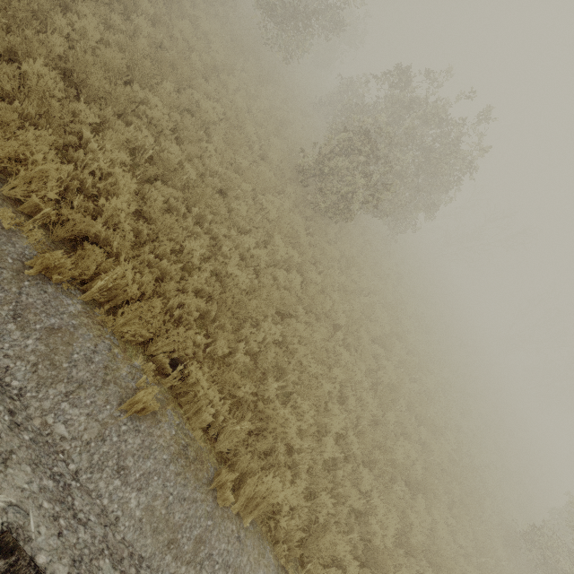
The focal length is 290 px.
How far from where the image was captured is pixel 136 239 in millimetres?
5203

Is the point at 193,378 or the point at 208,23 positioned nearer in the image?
the point at 193,378

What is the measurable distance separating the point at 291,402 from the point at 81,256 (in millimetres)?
4542

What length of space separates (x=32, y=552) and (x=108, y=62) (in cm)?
837

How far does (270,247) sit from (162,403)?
4.89m

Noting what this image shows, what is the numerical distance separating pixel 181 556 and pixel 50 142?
5847mm

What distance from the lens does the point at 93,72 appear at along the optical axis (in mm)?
6008

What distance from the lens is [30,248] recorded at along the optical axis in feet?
11.7

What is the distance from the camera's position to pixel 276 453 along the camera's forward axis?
485cm

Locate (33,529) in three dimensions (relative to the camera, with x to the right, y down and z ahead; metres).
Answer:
(-2.13, 2.04, 2.42)

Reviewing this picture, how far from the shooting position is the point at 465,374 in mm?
19547

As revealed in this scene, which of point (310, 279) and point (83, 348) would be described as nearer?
point (83, 348)

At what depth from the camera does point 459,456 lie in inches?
453

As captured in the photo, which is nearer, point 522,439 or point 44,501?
point 44,501

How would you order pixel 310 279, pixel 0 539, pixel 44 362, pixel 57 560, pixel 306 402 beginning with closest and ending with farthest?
pixel 0 539 < pixel 57 560 < pixel 44 362 < pixel 306 402 < pixel 310 279

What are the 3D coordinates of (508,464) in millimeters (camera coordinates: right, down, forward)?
(13517, 10830, 17547)

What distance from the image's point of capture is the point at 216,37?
1216cm

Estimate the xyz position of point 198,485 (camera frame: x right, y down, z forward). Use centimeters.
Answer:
(-115, 258, 373)

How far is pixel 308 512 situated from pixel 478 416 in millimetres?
17269

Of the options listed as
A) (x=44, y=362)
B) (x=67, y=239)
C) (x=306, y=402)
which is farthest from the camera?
(x=306, y=402)

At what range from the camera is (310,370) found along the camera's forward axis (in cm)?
670

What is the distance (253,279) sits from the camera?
23.0ft
